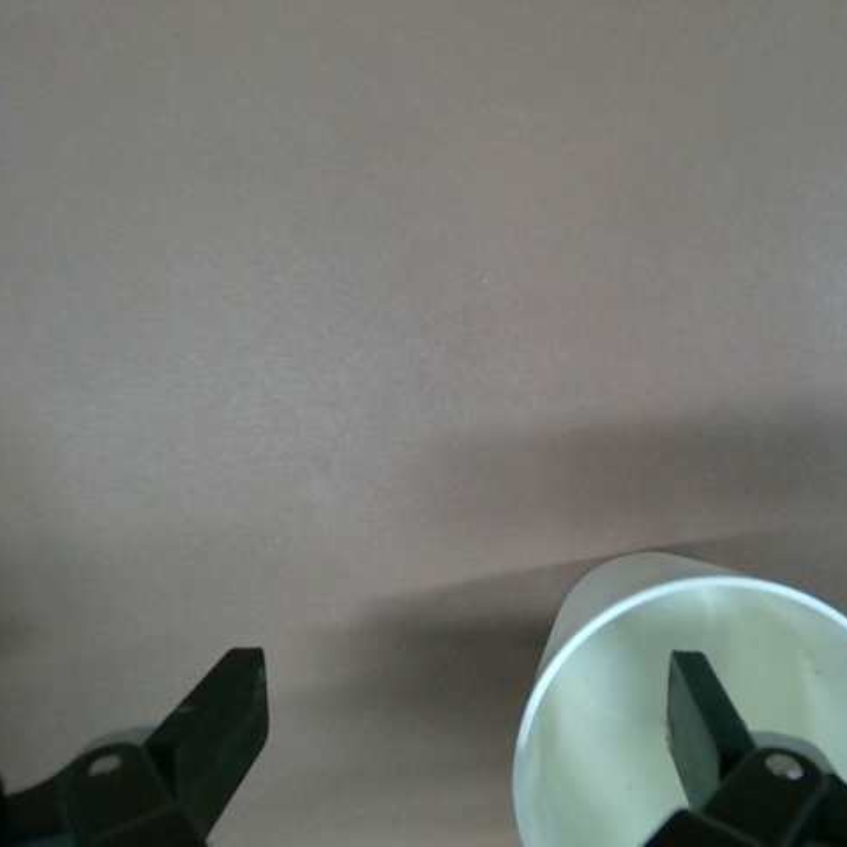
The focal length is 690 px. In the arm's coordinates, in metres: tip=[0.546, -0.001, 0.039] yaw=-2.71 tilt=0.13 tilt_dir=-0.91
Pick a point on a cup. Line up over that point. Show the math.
Cup: pixel (805, 678)
Spot straight below the gripper: (481, 639)
Error right in the picture ≈ 0.088 m
Error up in the picture ≈ -0.004 m
Picture right, in the arm's axes = (cos(yaw), sin(yaw)) = (cos(-2.71), sin(-2.71)) = (-0.908, -0.418)
Picture up, in the arm's axes = (-sin(yaw), cos(yaw)) = (0.418, -0.908)
Move = error right * picture right + error up * picture up = 0.088 * (-0.908, -0.418) + (-0.004) * (0.418, -0.908) = (-0.082, -0.033) m
Goal = tip + move = (0.546, -0.001) + (-0.082, -0.033) = (0.464, -0.034) m
Distance to move = sqrt((-0.082)^2 + (-0.033)^2) = 0.088 m
Lined up to begin with (within 0.02 m)? 0.088 >= 0.02, so no
